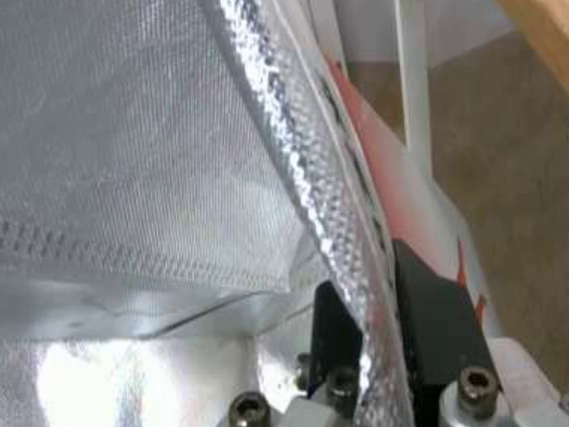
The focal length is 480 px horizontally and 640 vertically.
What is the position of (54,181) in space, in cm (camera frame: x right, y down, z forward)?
(-6.8, -0.7, 15.2)

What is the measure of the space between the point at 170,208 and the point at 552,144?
3.824 ft

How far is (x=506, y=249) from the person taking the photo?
999 millimetres

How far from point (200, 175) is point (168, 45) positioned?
3.9 cm

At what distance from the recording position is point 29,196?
0.150 metres

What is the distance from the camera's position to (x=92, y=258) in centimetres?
16.8

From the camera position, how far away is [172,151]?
0.164 m

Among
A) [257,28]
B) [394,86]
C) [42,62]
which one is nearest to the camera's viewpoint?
[257,28]

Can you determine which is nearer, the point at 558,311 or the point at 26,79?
the point at 26,79

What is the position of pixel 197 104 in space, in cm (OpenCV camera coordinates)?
(-2.7, -2.5, 15.7)

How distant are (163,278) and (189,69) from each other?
6.4 centimetres

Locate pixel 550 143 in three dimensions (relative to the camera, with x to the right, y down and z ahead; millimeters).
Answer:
(644, -128, 1109)

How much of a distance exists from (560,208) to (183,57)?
1.071 metres

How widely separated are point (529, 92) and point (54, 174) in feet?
4.317

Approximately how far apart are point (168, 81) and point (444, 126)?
1219 mm

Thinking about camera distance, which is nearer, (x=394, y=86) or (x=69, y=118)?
(x=69, y=118)

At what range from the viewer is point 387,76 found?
1480 mm

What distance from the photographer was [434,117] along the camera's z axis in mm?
1299

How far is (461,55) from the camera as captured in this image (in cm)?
140.9

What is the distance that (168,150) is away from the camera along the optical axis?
0.536 feet

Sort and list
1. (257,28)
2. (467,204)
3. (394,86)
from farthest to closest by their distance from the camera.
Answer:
1. (394,86)
2. (467,204)
3. (257,28)

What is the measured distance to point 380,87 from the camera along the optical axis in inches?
57.66
